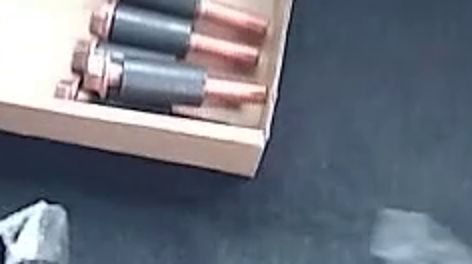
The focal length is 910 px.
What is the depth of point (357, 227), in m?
0.355
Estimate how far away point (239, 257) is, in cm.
35.4
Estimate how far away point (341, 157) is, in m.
0.366
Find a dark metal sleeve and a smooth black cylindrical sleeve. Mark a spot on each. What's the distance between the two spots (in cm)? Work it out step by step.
Dark metal sleeve: at (151, 83), depth ~ 35.9 cm
Smooth black cylindrical sleeve: at (135, 27), depth ~ 37.3 cm
Difference across the image ~ 2.4 cm
Depth difference = 37.3 - 35.9 = 1.4 cm
Straight-line distance = sqrt(difference across the image**2 + depth difference**2) = sqrt(2.4**2 + 1.4**2) = 2.8 cm
